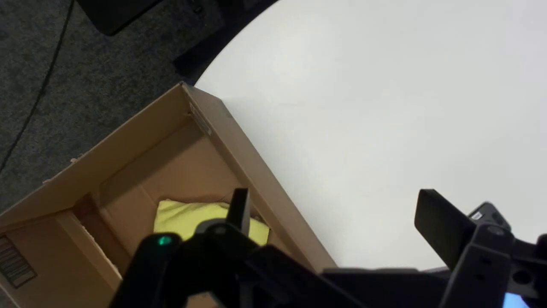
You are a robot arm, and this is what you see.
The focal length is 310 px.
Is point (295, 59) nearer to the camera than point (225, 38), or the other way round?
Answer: point (295, 59)
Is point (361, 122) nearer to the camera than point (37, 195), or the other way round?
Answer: point (37, 195)
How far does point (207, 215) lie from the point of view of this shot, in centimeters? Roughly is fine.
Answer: 63 cm
